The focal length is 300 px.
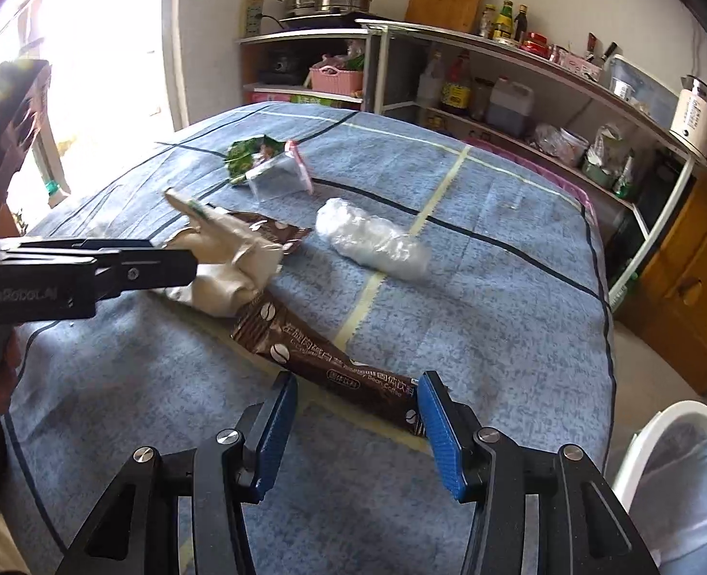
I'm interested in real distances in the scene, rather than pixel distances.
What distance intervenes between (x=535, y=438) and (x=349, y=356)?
9.7 cm

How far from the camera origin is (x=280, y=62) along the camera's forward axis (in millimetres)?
1017

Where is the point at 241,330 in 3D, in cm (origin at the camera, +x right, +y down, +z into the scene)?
(-4.7, 1.8, 11.8)

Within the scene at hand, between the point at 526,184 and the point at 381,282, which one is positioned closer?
the point at 381,282

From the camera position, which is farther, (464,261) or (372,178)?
(372,178)

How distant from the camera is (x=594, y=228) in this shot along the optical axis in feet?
0.824

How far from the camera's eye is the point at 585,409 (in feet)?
0.360

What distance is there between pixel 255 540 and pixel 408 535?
5.7 centimetres

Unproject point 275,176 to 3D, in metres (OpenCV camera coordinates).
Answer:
(-0.057, -0.083, 0.205)

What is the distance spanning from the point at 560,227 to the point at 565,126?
1.063 m

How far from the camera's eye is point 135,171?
10.30 inches

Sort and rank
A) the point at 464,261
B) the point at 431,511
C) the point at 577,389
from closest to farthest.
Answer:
the point at 431,511, the point at 577,389, the point at 464,261

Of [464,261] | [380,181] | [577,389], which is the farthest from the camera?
[380,181]

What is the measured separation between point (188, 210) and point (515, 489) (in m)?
0.174

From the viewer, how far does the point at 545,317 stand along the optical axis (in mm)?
150

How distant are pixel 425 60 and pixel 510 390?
1297 millimetres

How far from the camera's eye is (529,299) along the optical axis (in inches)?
6.24

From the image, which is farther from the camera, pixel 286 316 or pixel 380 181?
pixel 380 181

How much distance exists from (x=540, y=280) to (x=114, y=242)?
0.282m

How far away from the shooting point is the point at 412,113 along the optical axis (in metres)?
1.117

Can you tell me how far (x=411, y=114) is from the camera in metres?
1.108

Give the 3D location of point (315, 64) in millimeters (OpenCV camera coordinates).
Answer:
(-145, -858, 896)

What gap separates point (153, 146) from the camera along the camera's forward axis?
12.34 inches
